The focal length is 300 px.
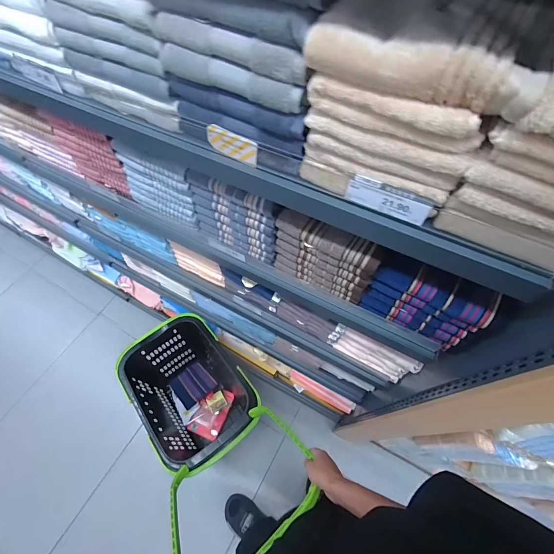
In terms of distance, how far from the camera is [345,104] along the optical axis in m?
0.321

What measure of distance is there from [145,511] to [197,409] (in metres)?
0.549

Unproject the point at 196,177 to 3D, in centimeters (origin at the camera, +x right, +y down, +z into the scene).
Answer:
(-15.1, -18.0, 55.0)

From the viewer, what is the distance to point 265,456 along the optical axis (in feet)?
4.197

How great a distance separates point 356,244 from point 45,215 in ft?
4.997

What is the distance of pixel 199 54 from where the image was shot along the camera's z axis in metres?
0.367

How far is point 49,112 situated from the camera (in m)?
0.615

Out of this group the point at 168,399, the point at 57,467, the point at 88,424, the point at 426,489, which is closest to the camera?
the point at 426,489

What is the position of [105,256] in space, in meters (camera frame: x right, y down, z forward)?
(-0.797, -0.087, 1.336)

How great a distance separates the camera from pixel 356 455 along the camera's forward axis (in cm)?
131.2

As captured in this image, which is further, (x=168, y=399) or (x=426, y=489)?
(x=168, y=399)

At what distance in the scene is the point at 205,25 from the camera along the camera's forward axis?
13.51 inches

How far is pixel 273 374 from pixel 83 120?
44.05 inches

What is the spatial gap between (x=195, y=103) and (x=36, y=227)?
1730 millimetres

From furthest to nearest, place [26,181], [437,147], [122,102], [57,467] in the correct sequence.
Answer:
[57,467]
[26,181]
[122,102]
[437,147]

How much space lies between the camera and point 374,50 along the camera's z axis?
277 millimetres

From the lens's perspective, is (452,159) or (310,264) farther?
(310,264)

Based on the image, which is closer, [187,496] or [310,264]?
[310,264]

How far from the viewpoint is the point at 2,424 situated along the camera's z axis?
4.688 feet

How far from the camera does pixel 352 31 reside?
0.926 feet

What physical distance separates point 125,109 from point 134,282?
43.29 inches

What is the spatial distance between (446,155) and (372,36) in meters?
0.131

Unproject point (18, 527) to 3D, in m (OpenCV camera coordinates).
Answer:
(-1.225, 1.187, 1.281)
